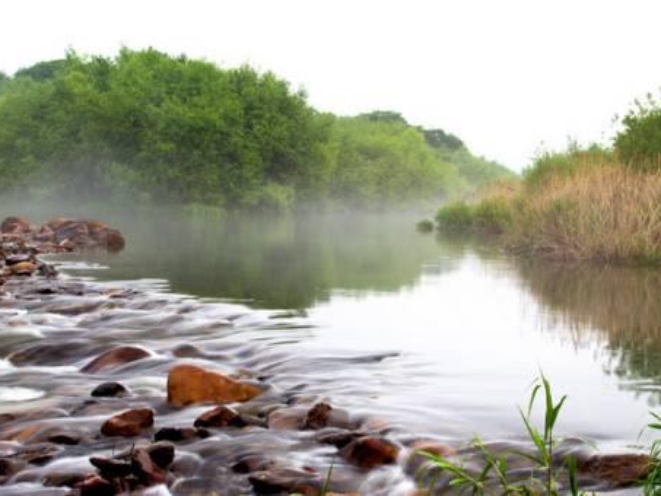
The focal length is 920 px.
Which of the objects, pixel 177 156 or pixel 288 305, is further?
pixel 177 156

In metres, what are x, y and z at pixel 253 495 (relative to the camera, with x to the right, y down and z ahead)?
(-0.52, 1.65, 6.17)

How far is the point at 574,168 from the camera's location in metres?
34.4

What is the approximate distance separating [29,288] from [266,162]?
55133mm

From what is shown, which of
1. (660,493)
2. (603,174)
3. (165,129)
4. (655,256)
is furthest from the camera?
(165,129)

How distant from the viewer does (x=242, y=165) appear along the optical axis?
69.0m

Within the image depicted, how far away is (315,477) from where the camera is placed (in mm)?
6275

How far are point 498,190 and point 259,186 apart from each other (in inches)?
1146

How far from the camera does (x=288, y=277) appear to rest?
2154 cm

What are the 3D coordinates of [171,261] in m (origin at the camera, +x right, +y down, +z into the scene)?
(-4.39, 0.38, 25.56)

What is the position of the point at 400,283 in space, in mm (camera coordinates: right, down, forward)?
(1556, 794, 20344)

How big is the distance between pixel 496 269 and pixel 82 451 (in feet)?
56.8

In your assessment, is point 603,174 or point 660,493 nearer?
point 660,493

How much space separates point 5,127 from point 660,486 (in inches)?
3173

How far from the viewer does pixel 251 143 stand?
6967 centimetres

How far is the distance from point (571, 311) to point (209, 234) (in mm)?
30029

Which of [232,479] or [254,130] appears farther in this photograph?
[254,130]

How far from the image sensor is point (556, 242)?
25.6 metres

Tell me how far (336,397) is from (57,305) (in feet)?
25.0

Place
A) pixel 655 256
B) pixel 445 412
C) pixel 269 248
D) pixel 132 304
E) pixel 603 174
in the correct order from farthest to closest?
pixel 269 248
pixel 603 174
pixel 655 256
pixel 132 304
pixel 445 412

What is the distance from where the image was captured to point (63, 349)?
11.3 meters

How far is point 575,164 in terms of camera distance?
3514 centimetres

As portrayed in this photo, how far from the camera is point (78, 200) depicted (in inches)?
2889
